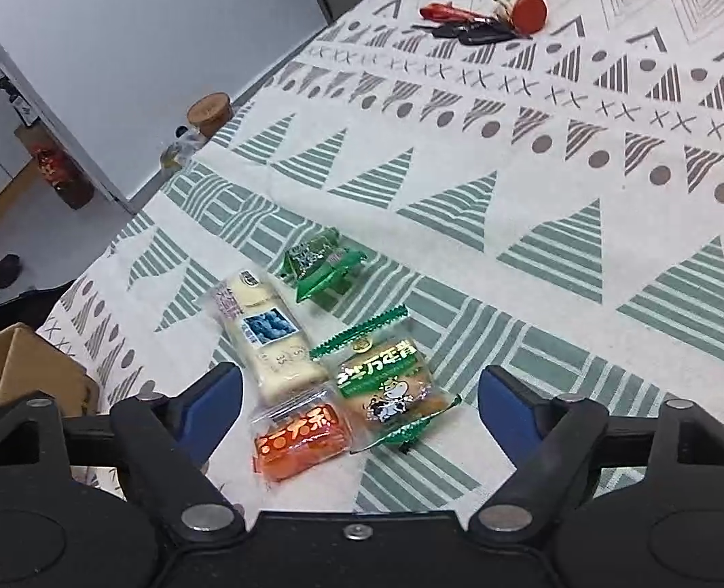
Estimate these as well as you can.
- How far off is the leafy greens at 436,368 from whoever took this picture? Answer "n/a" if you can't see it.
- n/a
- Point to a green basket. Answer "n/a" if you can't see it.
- n/a
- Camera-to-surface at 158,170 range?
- That's 142.7 cm.
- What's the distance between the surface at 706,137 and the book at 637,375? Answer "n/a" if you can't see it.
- n/a
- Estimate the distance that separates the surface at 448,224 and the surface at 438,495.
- My estimate is 17.6 cm.
